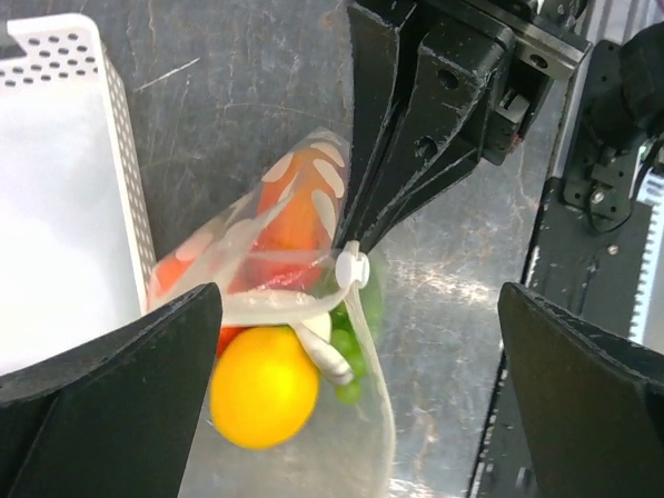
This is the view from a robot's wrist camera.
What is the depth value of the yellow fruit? About 291 millimetres
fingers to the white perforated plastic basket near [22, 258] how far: About 393 millimetres
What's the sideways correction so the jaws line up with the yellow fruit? 59 millimetres to the left
